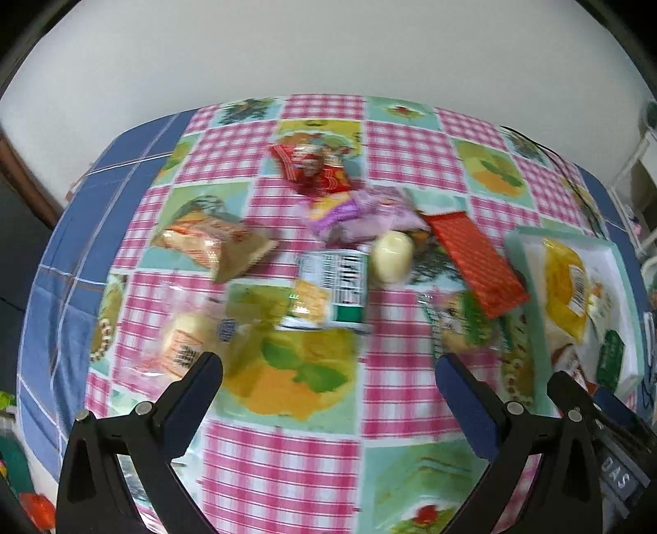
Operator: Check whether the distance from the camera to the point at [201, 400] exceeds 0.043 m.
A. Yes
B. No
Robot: A. Yes
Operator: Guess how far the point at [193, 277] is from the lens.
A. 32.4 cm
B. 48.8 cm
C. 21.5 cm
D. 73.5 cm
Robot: C. 21.5 cm
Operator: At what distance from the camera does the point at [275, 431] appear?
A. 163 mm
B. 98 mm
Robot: A. 163 mm
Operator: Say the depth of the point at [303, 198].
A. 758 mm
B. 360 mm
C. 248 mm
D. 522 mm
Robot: C. 248 mm
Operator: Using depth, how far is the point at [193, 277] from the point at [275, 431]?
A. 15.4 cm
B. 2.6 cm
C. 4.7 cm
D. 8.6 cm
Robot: A. 15.4 cm
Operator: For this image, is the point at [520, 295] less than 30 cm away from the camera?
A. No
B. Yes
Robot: B. Yes
